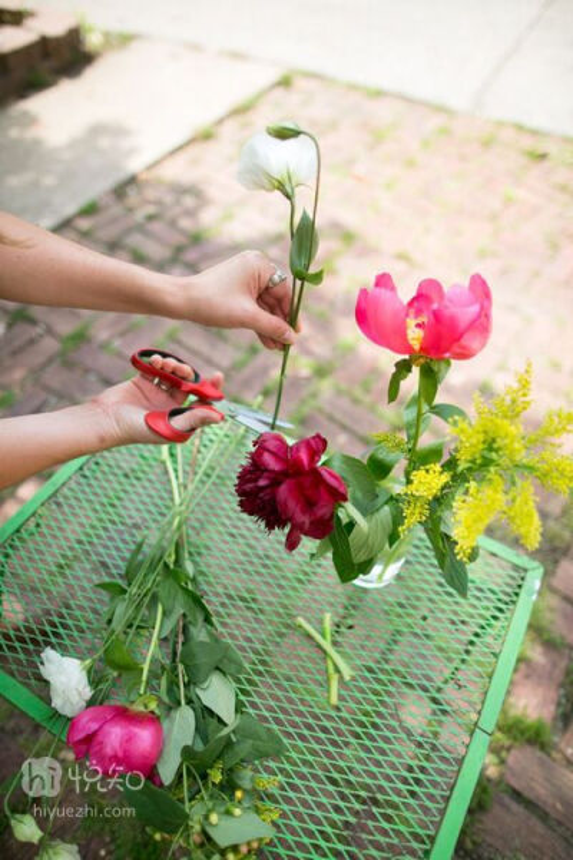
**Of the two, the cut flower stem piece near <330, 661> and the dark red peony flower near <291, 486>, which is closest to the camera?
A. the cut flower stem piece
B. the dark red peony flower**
B. the dark red peony flower

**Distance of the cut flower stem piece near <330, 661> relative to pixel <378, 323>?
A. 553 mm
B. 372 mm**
B. 372 mm

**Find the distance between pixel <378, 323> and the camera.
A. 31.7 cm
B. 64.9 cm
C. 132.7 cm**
B. 64.9 cm

